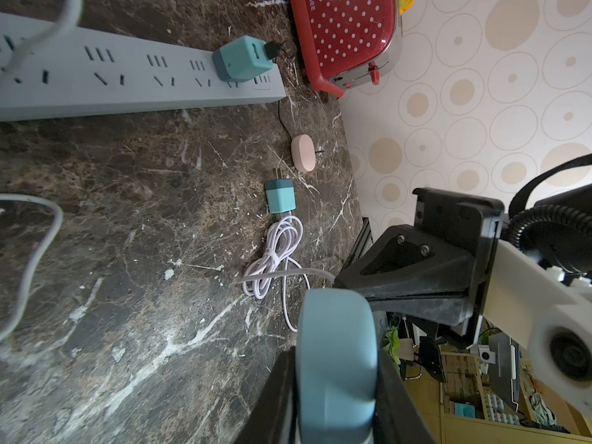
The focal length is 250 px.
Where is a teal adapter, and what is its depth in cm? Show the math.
Pixel: (280, 187)
Edge pixels: (278, 179), (283, 212)
Apparent size = sqrt((283 - 278)^2 + (212 - 179)^2) = 33 px
Physical size: about 4.5 cm
Distance = focal length * physical size / apparent size = 250 * 4.5 / 33 = 34.1 cm
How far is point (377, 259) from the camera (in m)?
0.17
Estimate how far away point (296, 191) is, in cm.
44.1
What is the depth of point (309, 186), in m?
0.49
